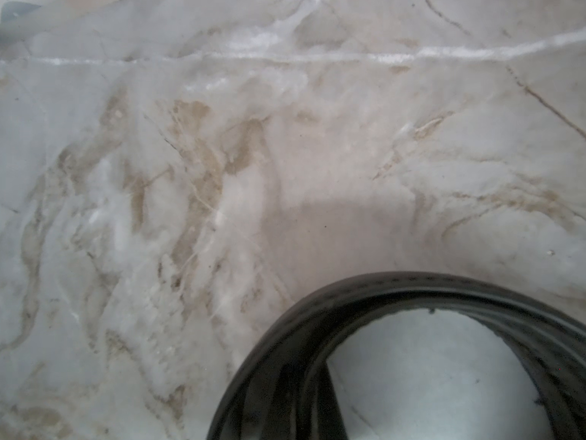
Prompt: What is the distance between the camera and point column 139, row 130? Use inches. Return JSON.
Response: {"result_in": 4.5}

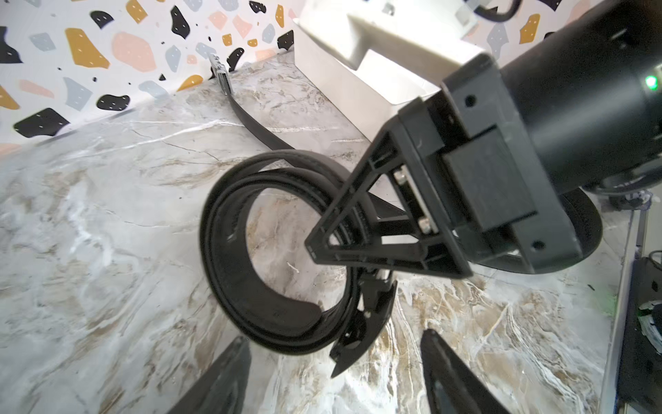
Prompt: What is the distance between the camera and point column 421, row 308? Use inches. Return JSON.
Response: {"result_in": 10.0}

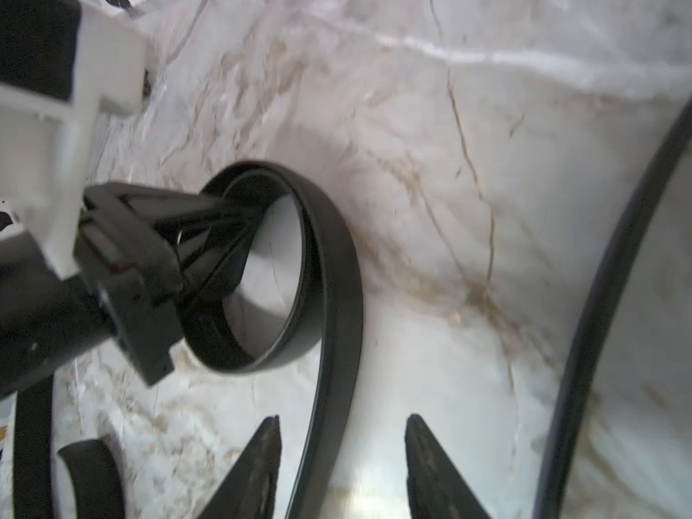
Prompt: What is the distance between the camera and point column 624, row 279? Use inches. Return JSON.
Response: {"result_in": 4.3}

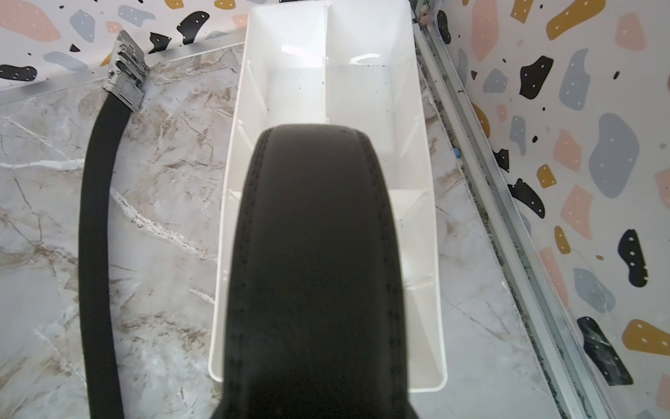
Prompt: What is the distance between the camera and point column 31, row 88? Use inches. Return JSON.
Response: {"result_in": 13.9}

